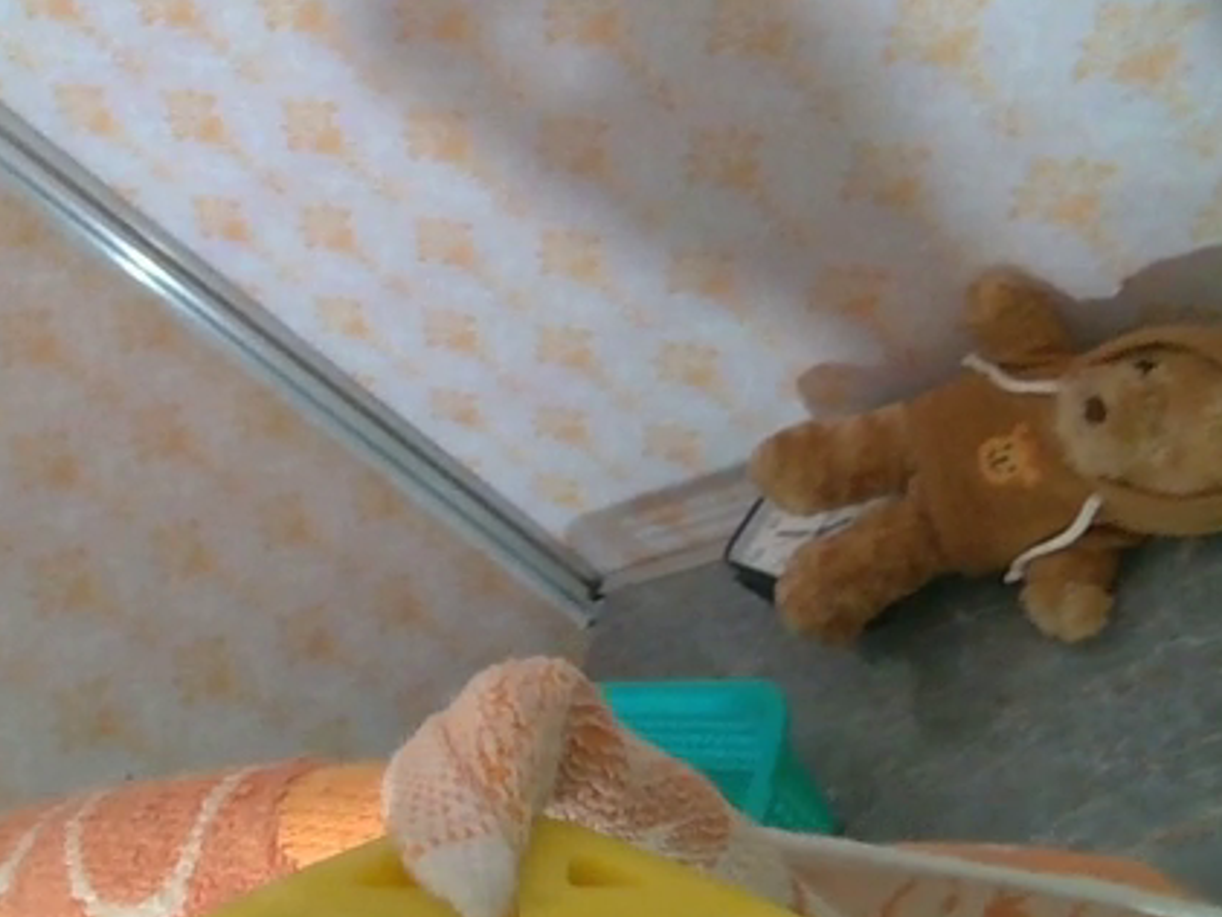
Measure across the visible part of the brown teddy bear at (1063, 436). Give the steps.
Physical size ≈ 27.6 cm
Edges: (801, 631), (1212, 327)
Size in pixels = √((1212 - 801)² + (631 - 327)²) = 511 px
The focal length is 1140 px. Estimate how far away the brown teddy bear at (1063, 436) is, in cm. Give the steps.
Distance = focal length · physical size / size in pixels = 1140 · 27.6 / 511 = 61.6 cm
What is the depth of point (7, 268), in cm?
85.1
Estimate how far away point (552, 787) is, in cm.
9.0
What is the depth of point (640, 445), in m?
0.93
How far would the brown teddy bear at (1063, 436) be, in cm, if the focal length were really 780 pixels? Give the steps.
Distance = focal length · physical size / size in pixels = 780 · 27.6 / 511 = 42.1 cm
